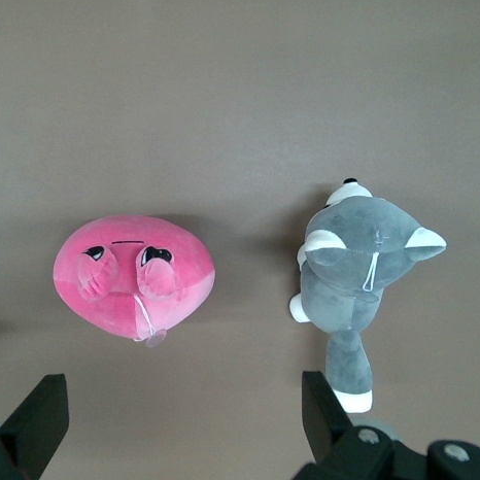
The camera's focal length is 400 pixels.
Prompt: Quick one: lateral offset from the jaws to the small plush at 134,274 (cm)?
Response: Left 6.4 cm.

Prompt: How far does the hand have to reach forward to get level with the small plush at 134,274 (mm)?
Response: 237 mm.

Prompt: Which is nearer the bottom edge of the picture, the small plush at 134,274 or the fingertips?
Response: The fingertips.

